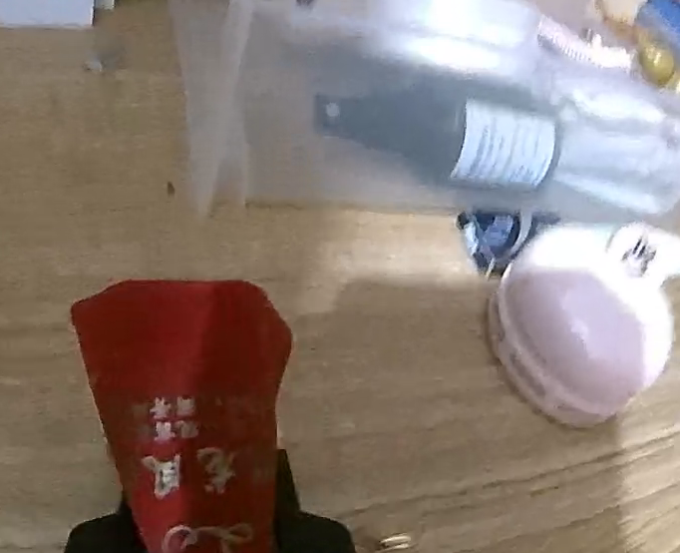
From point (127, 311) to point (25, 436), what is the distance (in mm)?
63

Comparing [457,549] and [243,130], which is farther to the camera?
[243,130]

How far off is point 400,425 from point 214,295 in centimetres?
8.6

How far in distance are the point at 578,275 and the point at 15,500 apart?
0.529 feet

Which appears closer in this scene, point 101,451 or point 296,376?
point 101,451

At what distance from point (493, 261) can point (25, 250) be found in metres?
0.156

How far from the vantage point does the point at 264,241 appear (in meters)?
0.194

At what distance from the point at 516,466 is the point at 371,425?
4.7cm

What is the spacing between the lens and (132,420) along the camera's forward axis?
87mm

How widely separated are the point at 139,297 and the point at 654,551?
0.574 feet

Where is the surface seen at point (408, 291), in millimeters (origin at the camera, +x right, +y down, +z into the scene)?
(22, 5, 199)

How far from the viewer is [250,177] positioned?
190 millimetres

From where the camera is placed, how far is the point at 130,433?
86 mm

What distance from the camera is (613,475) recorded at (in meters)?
0.179

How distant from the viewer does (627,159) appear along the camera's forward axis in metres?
0.230

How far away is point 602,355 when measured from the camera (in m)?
0.164

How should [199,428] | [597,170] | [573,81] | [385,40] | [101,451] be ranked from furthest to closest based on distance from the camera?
1. [597,170]
2. [573,81]
3. [385,40]
4. [101,451]
5. [199,428]

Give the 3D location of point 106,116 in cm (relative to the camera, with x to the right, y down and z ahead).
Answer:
(-8.5, -6.1, 21.1)

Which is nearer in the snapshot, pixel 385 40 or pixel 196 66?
pixel 385 40

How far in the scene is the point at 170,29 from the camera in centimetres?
26.2

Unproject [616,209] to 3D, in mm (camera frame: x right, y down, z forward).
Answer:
(127, -31, 257)

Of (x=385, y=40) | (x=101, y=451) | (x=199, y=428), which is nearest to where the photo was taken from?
(x=199, y=428)

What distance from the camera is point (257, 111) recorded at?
16.7 centimetres
